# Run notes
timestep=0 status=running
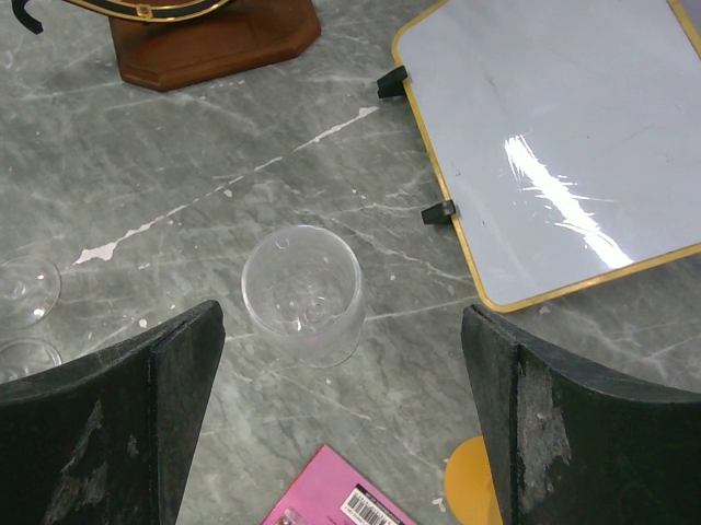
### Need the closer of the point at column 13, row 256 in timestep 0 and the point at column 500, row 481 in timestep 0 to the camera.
the point at column 500, row 481 in timestep 0

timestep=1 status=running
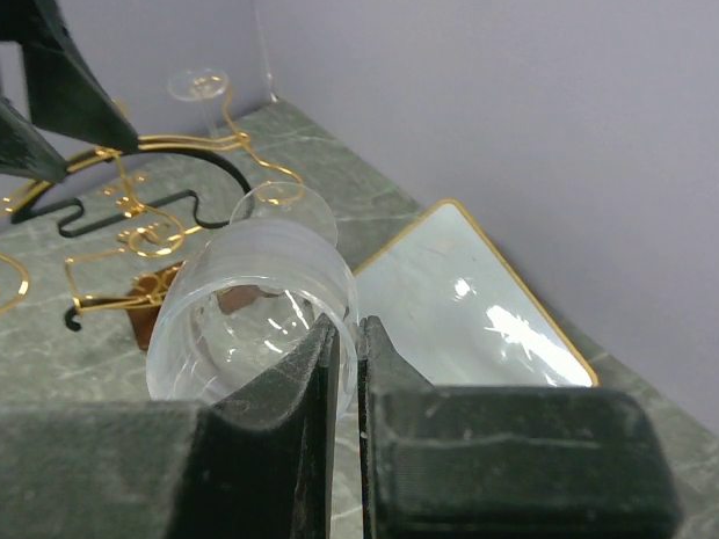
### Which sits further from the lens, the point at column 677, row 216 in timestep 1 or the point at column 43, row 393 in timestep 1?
the point at column 43, row 393 in timestep 1

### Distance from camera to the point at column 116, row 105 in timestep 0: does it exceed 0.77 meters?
no

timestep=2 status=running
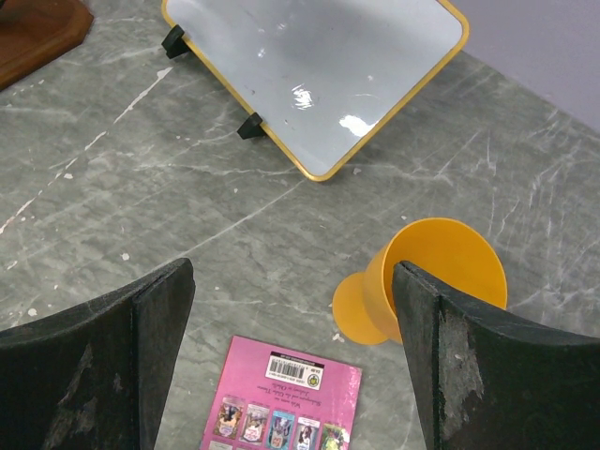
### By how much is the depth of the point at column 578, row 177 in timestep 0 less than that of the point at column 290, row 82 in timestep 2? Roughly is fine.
0.06 meters

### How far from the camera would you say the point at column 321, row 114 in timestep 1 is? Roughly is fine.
0.88 meters

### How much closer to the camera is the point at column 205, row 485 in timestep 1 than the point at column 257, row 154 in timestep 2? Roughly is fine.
0.39 meters

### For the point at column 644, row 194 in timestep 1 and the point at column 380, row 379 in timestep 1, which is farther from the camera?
the point at column 644, row 194 in timestep 1

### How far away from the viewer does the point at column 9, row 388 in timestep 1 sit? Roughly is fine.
0.60 meters

